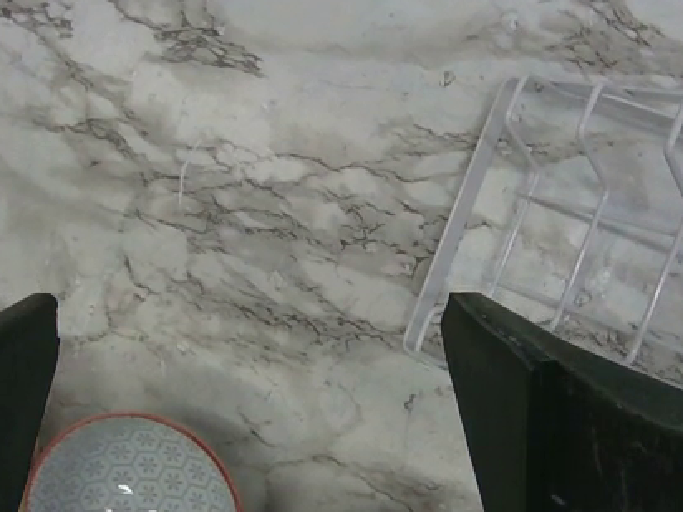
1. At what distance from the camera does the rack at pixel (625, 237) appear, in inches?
I'd estimate 13.9 inches.
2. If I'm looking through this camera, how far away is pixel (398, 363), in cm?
It's 36.6 centimetres away.
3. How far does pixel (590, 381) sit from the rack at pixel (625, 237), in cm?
28.3 centimetres or so.
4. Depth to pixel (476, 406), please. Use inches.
5.2 inches from the camera.
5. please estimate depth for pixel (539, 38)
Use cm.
I'd estimate 35.2 centimetres.
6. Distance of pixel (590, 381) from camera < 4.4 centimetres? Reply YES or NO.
NO
